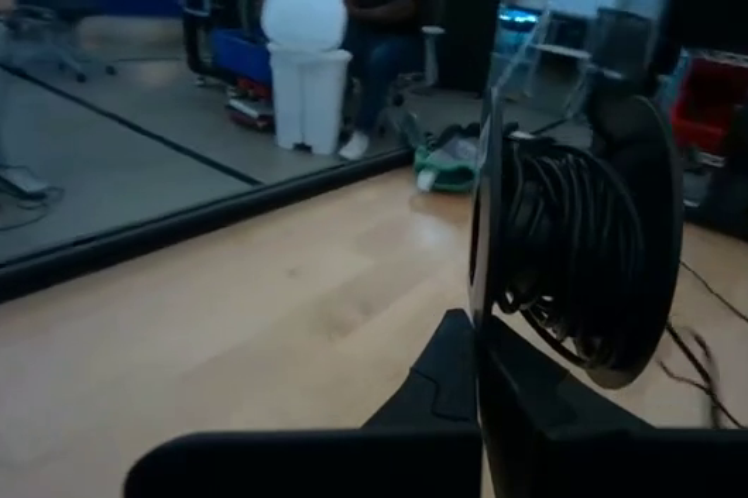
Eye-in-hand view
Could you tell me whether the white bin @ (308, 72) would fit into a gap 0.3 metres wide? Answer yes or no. No.
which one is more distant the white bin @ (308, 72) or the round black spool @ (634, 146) The white bin.
